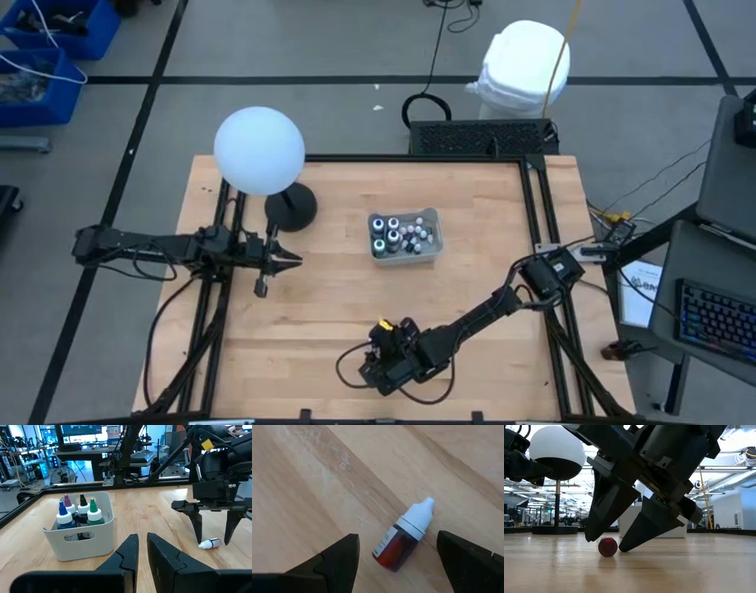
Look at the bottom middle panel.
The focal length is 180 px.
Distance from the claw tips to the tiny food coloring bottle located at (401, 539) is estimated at 1.5 cm.
